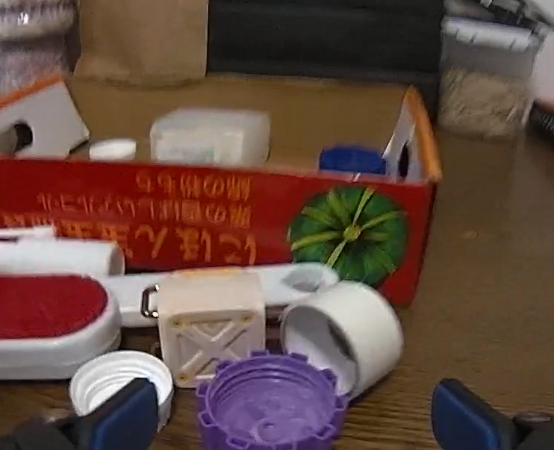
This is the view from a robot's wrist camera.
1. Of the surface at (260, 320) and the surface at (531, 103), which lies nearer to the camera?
surface at (260, 320)
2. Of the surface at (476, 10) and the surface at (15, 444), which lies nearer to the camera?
surface at (15, 444)
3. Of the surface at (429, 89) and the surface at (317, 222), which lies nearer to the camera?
surface at (317, 222)
